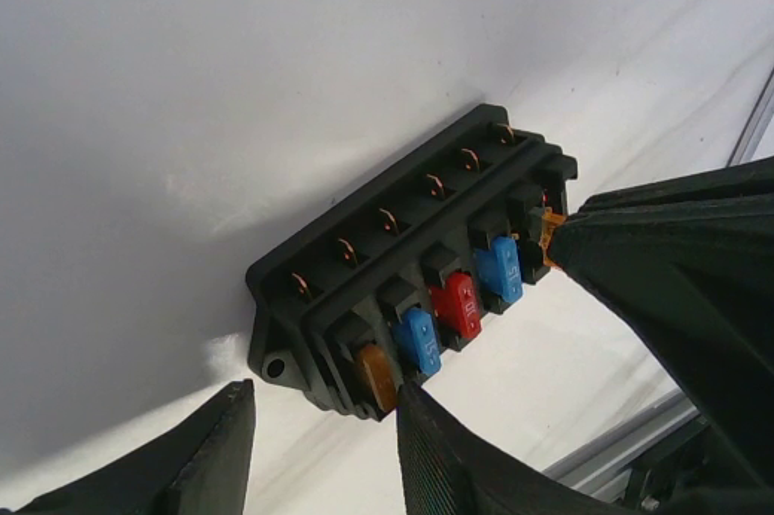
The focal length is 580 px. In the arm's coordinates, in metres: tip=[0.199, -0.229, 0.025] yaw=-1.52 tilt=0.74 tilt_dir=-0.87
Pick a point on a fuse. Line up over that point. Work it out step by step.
Fuse: pixel (416, 335)
Going straight down, the gripper lands at: (280, 370)
Gap right in the image ≈ 0.025 m
Gap up in the image ≈ 0.015 m
Image right, in the arm's axes = (cos(yaw), sin(yaw)) = (cos(-1.52), sin(-1.52)) = (0.051, -0.999)
Image up, in the arm's axes = (-sin(yaw), cos(yaw)) = (0.999, 0.051)
Move = gap right × image right + gap up × image up = 0.025 × (0.051, -0.999) + 0.015 × (0.999, 0.051) = (0.016, -0.024) m
New position = tip + move = (0.199, -0.229) + (0.016, -0.024) = (0.215, -0.253) m
Distance to move = √(0.016² + (-0.024)²) = 0.029 m
Already lined up (within 0.02 m)? 0.029 ≥ 0.02, so no
